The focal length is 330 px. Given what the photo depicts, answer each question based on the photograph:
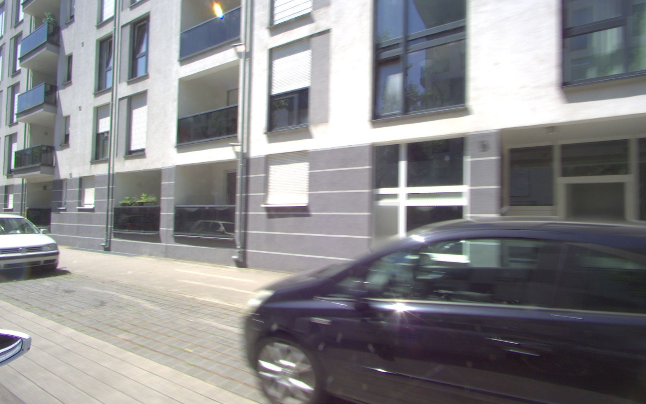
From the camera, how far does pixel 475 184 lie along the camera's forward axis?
6.25 meters

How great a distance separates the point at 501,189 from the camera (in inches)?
255

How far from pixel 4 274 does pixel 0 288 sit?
1.66 metres

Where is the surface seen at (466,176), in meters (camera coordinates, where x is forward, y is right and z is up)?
(6.41, 2.77, 0.60)

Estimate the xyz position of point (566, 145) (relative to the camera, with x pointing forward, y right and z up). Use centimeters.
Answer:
(804, 591, 145)

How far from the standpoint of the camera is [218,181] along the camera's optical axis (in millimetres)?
12195

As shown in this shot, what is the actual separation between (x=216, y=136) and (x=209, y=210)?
2191 millimetres

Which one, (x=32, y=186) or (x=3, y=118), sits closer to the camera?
(x=32, y=186)

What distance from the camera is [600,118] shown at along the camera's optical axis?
17.6 feet

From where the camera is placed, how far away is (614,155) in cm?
909

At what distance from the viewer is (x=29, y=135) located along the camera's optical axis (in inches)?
705

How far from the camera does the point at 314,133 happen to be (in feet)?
27.0

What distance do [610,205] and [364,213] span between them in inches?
312

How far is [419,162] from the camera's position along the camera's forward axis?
1127 centimetres

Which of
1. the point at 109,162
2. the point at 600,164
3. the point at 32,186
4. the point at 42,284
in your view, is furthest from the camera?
the point at 32,186

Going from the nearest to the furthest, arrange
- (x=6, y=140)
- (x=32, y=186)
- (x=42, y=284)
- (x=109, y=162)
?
(x=42, y=284), (x=109, y=162), (x=32, y=186), (x=6, y=140)

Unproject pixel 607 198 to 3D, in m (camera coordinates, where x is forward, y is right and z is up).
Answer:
(9.82, 8.43, 0.28)

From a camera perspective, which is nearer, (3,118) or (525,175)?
(525,175)

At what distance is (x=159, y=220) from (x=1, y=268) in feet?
14.8

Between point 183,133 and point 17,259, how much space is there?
5.72 metres

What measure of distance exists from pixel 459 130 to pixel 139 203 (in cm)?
1102

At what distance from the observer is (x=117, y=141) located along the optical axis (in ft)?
43.1

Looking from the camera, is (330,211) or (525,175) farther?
(525,175)
